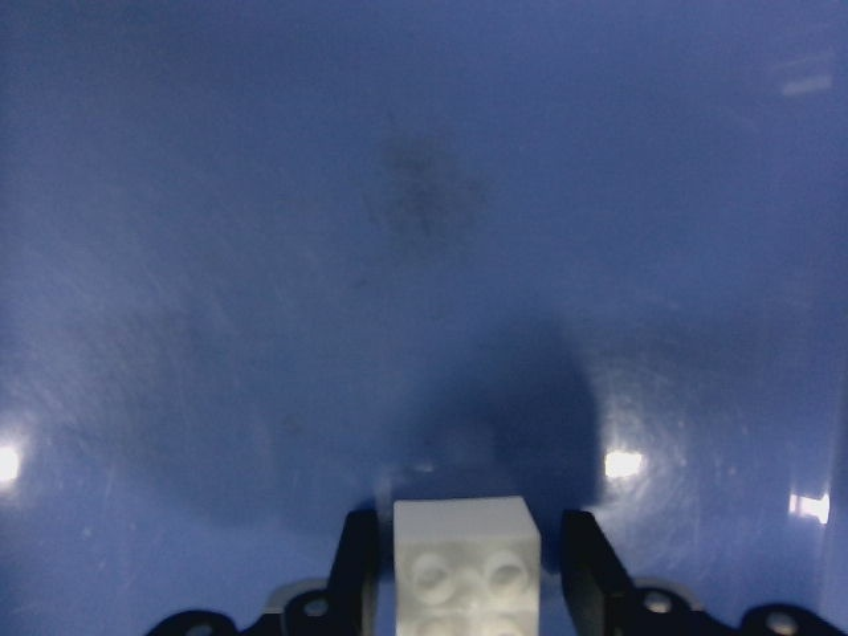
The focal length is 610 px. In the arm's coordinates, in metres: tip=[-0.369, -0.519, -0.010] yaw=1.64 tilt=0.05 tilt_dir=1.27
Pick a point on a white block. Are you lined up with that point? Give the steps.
White block: at (467, 526)
Where the gripper would land: (475, 540)
Gap right in the picture ≈ -0.004 m
Gap up in the picture ≈ 0.013 m
Picture right, in the arm's axes = (cos(yaw), sin(yaw)) = (cos(1.64), sin(1.64)) = (-0.069, 0.998)
Picture up, in the arm's axes = (-sin(yaw), cos(yaw)) = (-0.998, -0.069)
Move = gap right × picture right + gap up × picture up = -0.004 × (-0.069, 0.998) + 0.013 × (-0.998, -0.069) = (-0.013, -0.005) m
Target = tip + move = (-0.369, -0.519) + (-0.013, -0.005) = (-0.382, -0.524) m
Distance to move = √((-0.013)² + (-0.005)²) = 0.014 m
Lined up (within 0.02 m)? 0.014 < 0.02, so yes
